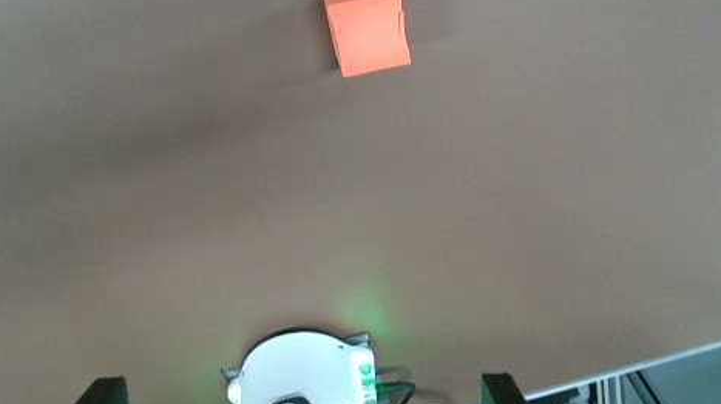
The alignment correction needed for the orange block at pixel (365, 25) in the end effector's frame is 3 cm to the right and 13 cm up.
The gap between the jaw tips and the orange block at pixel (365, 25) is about 36 cm.
